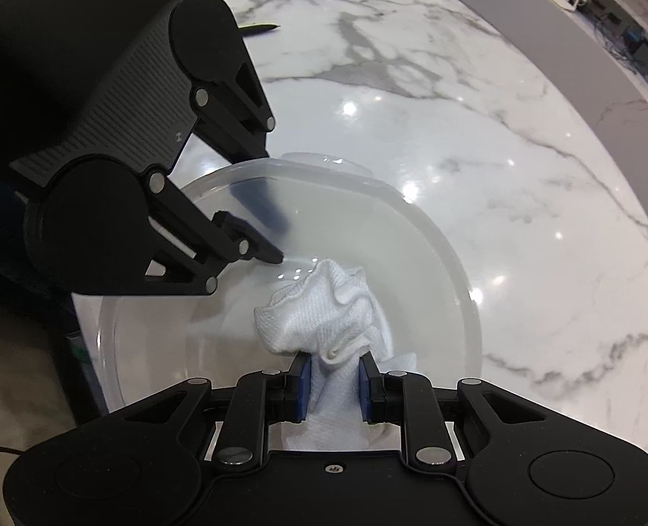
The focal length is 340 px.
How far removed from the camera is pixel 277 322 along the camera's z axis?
0.123m

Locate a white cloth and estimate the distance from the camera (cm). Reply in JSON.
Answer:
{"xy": [324, 308], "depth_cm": 12.6}

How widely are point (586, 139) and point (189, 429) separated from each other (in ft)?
1.558

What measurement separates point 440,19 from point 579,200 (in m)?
0.309

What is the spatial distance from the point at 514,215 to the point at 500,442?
234mm

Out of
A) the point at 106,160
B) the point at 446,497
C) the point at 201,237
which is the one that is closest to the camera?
the point at 446,497

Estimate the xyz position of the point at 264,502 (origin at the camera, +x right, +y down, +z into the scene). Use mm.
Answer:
(-10, 38, 44)

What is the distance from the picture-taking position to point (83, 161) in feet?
0.210

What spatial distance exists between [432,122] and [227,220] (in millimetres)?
216

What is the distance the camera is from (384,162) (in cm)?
24.3

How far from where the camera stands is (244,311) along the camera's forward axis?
181 mm

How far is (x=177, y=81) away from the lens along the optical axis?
0.275ft

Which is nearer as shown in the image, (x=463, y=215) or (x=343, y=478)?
(x=343, y=478)

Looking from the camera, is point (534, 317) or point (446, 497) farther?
point (534, 317)

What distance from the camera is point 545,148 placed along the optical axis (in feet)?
0.928

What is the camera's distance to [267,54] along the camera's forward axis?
28.2cm

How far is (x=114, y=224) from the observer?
0.258 ft

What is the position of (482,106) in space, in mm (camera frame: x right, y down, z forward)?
(158, -162, 291)
